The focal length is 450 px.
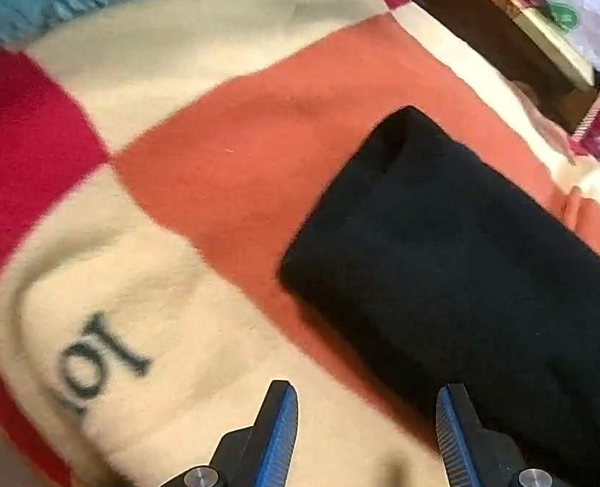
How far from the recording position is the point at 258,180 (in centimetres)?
17.6

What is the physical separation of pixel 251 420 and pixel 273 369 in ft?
0.06

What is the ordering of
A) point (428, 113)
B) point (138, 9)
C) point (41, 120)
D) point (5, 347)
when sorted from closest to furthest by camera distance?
point (5, 347) < point (41, 120) < point (138, 9) < point (428, 113)

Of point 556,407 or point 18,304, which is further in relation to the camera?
point 556,407

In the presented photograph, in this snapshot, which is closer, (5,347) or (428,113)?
(5,347)

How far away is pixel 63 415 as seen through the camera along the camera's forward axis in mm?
116

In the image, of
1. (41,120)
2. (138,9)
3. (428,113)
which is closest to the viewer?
(41,120)

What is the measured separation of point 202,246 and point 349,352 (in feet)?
0.21

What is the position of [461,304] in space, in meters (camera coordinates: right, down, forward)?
(0.058, 0.022, 0.153)

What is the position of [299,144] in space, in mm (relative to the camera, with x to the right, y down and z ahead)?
(-1, -44, 196)

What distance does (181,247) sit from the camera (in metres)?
0.15

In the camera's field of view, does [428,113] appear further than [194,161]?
Yes

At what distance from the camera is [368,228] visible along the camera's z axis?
0.16 meters

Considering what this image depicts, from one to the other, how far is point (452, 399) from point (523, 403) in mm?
66

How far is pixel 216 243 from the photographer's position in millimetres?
155

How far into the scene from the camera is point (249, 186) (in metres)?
0.17

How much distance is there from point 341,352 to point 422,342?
0.03 meters

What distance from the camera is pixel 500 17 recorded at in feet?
1.97

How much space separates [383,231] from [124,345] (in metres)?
0.10

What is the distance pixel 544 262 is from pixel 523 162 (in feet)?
0.50

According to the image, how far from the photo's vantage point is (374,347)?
0.495 ft

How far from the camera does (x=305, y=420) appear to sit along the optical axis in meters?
0.14

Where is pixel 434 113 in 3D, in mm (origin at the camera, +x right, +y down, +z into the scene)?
(82, -83, 265)
